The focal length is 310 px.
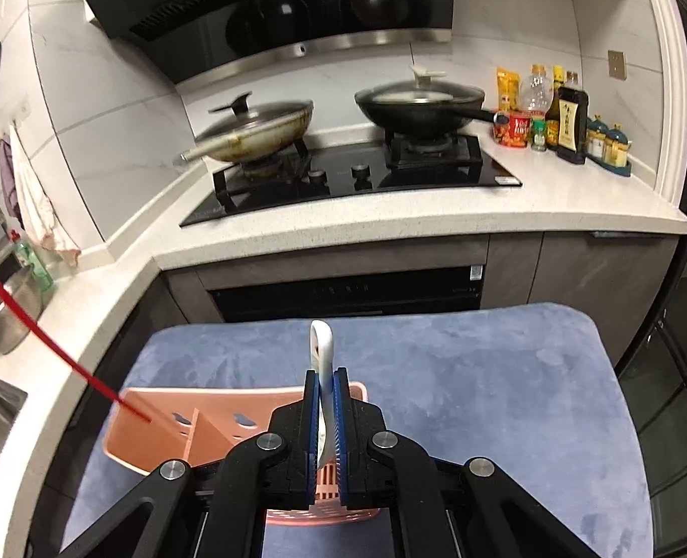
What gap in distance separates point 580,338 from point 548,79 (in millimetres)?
863

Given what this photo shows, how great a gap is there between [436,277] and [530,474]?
1.382 feet

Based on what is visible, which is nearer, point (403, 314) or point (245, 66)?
point (403, 314)

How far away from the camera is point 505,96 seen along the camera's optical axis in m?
0.778

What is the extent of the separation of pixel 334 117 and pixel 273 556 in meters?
1.075

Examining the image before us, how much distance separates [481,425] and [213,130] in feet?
2.618

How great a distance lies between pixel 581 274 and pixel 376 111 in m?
0.587

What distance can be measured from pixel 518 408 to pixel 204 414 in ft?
0.977

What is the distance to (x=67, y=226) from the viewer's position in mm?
533

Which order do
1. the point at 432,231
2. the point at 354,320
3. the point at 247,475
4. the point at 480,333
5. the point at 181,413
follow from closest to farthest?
1. the point at 247,475
2. the point at 181,413
3. the point at 480,333
4. the point at 354,320
5. the point at 432,231

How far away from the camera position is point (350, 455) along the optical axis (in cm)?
6.6

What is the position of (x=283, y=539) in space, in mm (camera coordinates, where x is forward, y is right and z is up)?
(204, -51, -233)

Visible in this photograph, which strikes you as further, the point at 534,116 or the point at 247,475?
the point at 534,116

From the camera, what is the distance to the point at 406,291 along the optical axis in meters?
0.617

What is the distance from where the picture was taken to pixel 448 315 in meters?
0.388

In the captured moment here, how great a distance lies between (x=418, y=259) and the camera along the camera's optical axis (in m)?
0.564

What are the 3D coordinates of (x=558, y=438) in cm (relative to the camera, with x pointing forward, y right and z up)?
(22.9, 22.3, -15.5)

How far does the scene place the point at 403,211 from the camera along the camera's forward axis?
1.686ft

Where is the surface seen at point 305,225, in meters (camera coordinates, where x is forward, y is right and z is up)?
(0.531, -0.065, 0.092)

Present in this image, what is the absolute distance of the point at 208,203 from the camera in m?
0.715

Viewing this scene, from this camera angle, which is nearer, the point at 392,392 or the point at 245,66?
the point at 392,392

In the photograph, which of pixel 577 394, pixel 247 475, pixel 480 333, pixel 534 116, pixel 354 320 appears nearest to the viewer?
pixel 247 475

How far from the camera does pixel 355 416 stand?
0.081 meters
